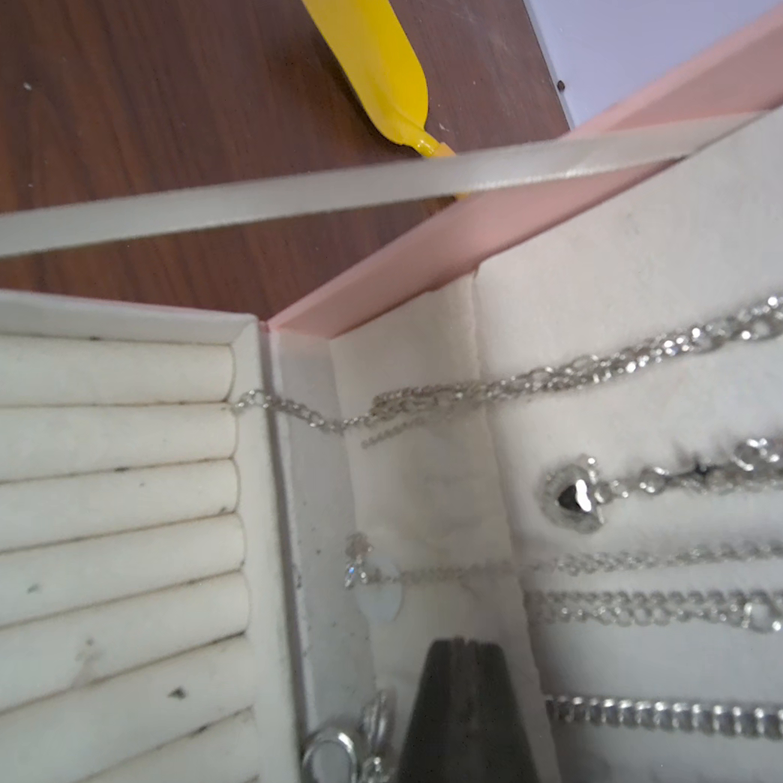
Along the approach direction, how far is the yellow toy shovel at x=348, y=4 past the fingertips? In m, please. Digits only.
0.270
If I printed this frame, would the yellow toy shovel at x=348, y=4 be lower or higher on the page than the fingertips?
higher
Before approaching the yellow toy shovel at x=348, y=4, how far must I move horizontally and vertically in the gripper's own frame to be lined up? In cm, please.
left: 5.3 and up: 13.2
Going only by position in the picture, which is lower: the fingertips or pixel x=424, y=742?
pixel x=424, y=742
